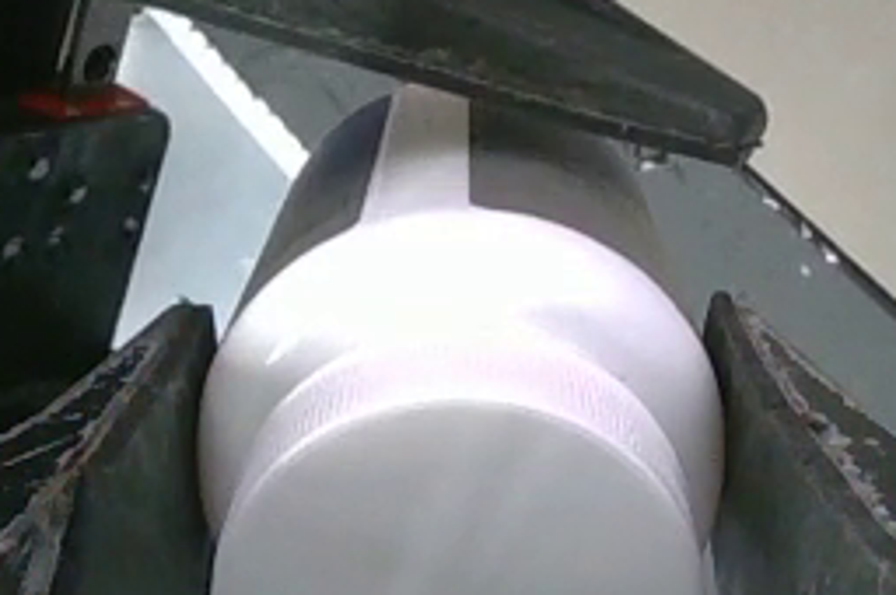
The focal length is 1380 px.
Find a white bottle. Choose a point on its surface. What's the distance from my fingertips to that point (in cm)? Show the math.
Where the fingertips would meet: pixel (472, 328), depth ≈ 14.9 cm
White bottle: pixel (456, 442), depth ≈ 10.2 cm
Ahead = object depth − fingertip depth = 10.2 − 14.9 = -4.7 cm
Right of the fingertips ≈ 0.0 cm
Down from the fingertips ≈ 0.2 cm
Distance = √(ahead² + right² + down²) = √((-4.7)² + 0.0² + 0.2²) = 4.7 cm
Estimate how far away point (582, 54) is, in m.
0.139
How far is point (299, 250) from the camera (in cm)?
12.8
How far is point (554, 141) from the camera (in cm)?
15.5
